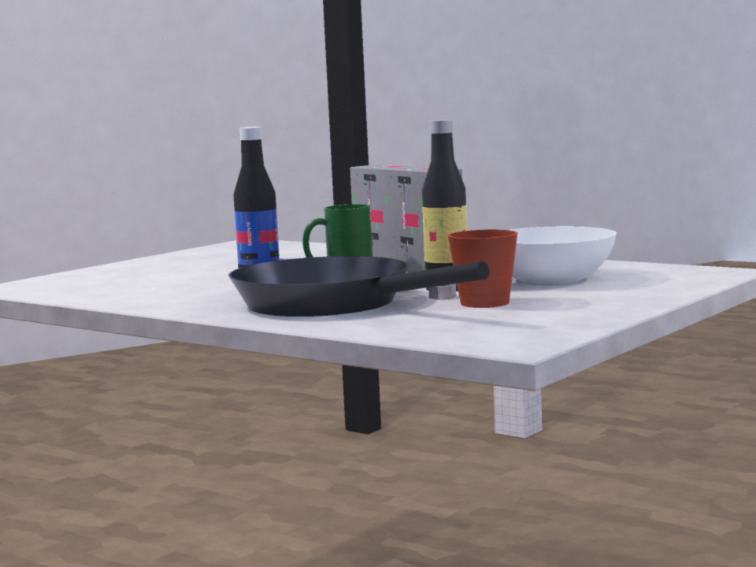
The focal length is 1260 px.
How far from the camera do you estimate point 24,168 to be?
4.582 m

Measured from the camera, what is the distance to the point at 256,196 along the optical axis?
176.2cm

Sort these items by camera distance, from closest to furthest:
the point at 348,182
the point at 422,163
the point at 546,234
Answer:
the point at 546,234 < the point at 348,182 < the point at 422,163

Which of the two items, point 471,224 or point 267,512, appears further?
point 471,224

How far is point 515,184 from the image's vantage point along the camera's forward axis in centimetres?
562.3

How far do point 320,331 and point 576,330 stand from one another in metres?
0.299

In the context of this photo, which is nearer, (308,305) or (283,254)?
(308,305)

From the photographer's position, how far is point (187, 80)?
4.837m

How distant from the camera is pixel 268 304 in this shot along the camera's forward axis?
1596mm

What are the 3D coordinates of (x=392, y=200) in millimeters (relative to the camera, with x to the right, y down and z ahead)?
(22, -126, 1912)

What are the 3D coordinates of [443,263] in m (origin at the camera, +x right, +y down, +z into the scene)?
(0.089, -0.027, 1.712)

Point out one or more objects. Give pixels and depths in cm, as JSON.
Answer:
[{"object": "mug", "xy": [343, 231], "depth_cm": 182.9}, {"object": "bottle", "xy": [254, 205], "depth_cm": 176.4}]

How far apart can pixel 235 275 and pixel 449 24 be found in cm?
385.8

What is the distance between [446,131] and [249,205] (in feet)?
0.972

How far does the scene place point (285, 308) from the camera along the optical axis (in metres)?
1.588

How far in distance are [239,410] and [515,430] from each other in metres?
0.898

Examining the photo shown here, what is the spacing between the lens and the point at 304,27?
5044mm

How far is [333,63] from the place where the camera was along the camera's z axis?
133.36 inches
